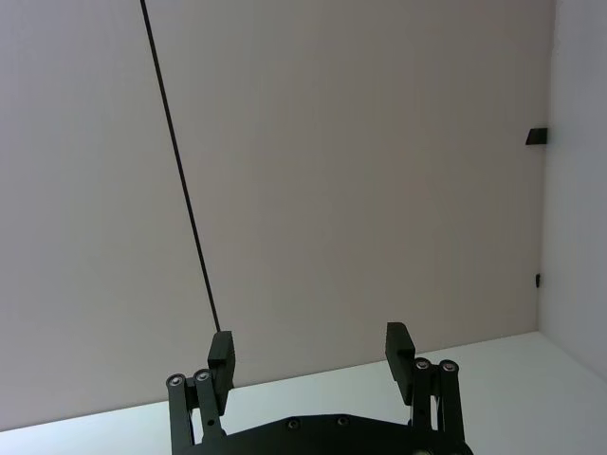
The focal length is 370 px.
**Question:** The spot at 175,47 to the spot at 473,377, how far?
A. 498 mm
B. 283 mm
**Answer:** A. 498 mm

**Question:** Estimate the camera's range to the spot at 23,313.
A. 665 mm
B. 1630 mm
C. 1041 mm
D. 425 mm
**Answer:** D. 425 mm

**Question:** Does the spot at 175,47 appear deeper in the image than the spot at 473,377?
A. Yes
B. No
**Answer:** B. No

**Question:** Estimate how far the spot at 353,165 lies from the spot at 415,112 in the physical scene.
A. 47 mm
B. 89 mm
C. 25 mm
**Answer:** B. 89 mm

